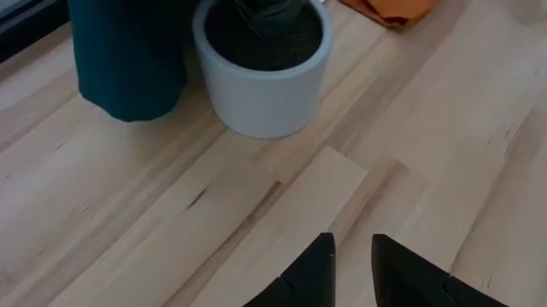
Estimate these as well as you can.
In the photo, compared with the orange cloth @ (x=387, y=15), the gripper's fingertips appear lower.
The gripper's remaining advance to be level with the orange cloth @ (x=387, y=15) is 29 centimetres.
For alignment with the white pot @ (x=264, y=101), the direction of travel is left.
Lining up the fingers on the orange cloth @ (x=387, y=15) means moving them 5 centimetres right and 11 centimetres up.
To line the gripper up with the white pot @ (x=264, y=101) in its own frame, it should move 5 centimetres left and 4 centimetres up.
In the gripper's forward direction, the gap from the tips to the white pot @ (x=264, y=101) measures 15 centimetres.
